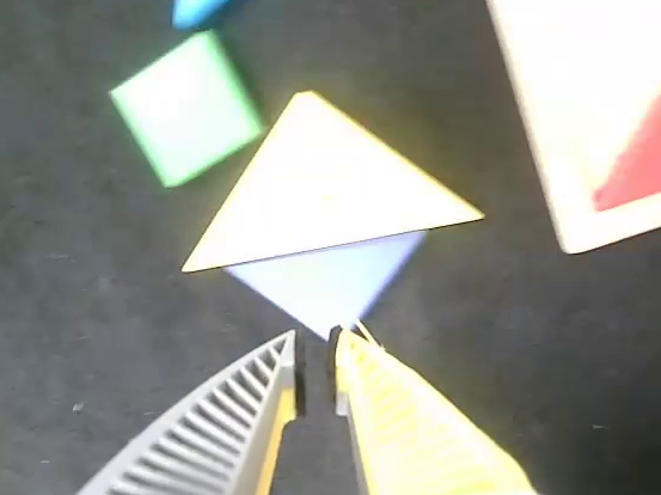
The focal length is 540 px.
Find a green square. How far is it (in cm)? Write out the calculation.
Location: (187, 107)
Endpoints: (158, 59), (220, 160)
Size in pixels = √((220 − 158)² + (160 − 59)²) = 119 px
True size ≈ 3.6 cm
Distance = focal length × true size / size in pixels = 540 × 3.6 / 119 = 16.3 cm
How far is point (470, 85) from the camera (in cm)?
17.1
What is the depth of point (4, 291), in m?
0.204
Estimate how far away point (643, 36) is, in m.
0.157
